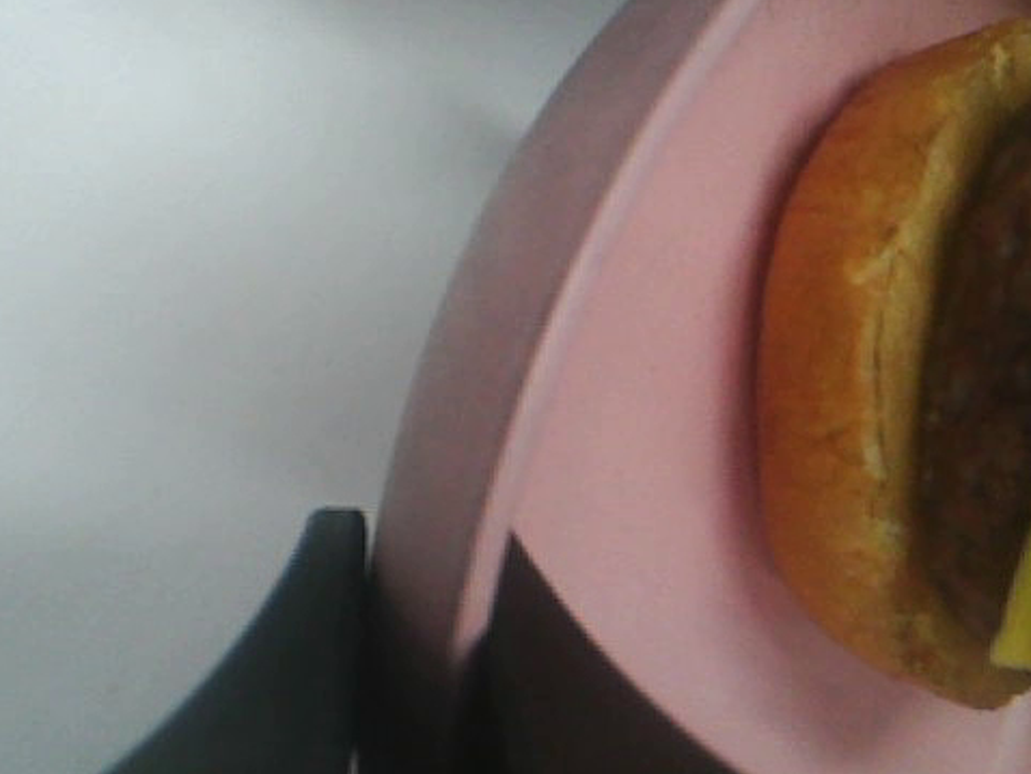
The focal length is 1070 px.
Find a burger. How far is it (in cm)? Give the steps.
Pixel: (919, 408)
Opposite edges: (920, 50), (920, 684)
Size in the image = 684 − 50 = 634 px
True size ≈ 8.6 cm
Distance from the camera = focal length × true size ÷ size in the image = 1070 × 8.6 ÷ 634 = 14.5 cm
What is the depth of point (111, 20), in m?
0.224
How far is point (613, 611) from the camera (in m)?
0.143
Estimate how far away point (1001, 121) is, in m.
0.147
